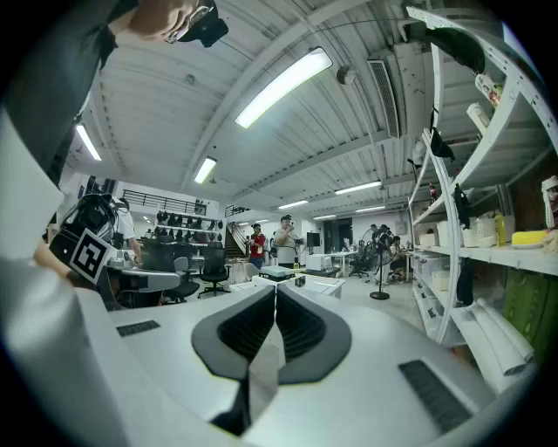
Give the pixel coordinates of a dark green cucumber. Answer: I don't see any dark green cucumber in this image.
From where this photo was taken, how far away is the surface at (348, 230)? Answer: 492 cm
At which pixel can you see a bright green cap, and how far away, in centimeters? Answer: I can't spot any bright green cap.
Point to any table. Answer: (307, 285)
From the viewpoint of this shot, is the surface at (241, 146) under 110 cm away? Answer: no
